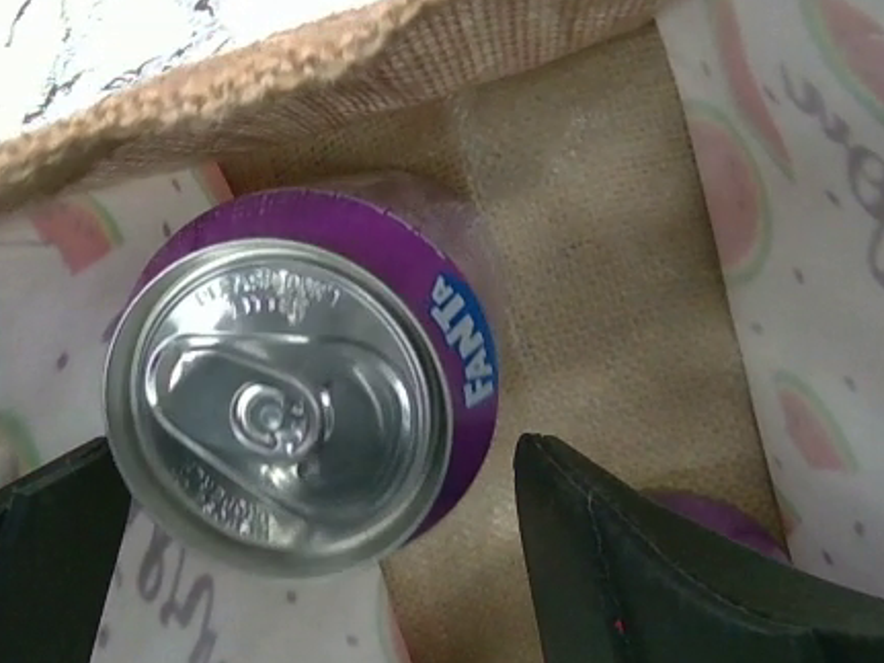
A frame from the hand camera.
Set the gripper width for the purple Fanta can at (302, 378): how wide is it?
6.2cm
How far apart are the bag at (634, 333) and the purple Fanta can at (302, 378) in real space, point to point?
12.9cm
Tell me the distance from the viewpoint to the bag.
21.6cm
